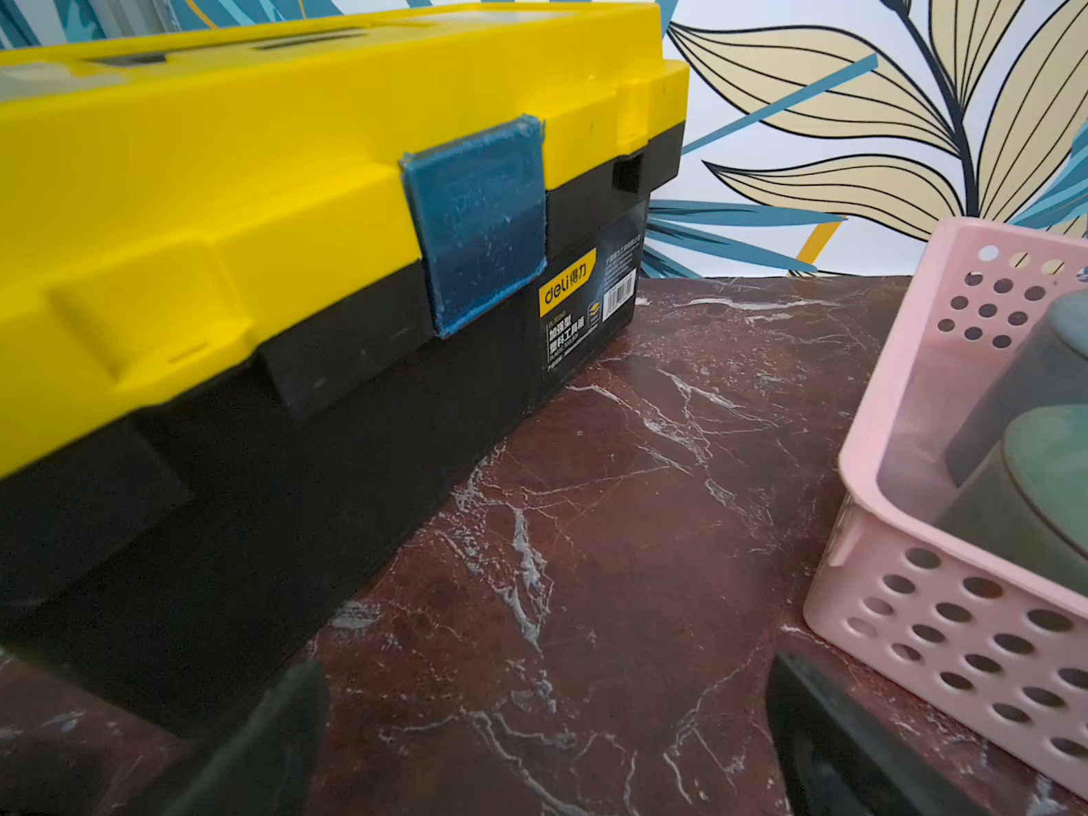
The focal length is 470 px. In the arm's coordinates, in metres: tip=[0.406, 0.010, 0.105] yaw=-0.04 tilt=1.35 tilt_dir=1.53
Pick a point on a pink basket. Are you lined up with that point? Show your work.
Pink basket: at (1082, 688)
Where the gripper would land if lowered straight down: (546, 804)
Error right in the picture ≈ 0.156 m
Error up in the picture ≈ 0.014 m
Picture right, in the arm's axes = (cos(yaw), sin(yaw)) = (cos(-0.04), sin(-0.04)) = (0.999, -0.040)
Picture up, in the arm's axes = (-sin(yaw), cos(yaw)) = (0.040, 0.999)
Move = error right · picture right + error up · picture up = 0.156 · (0.999, -0.040) + 0.014 · (0.040, 0.999) = (0.156, 0.008) m
Goal = tip + move = (0.406, 0.010) + (0.156, 0.008) = (0.562, 0.018) m
Length of the move = √(0.156² + 0.008²) = 0.156 m
Lined up (within 0.02 m)? 0.156 ≥ 0.02, so no
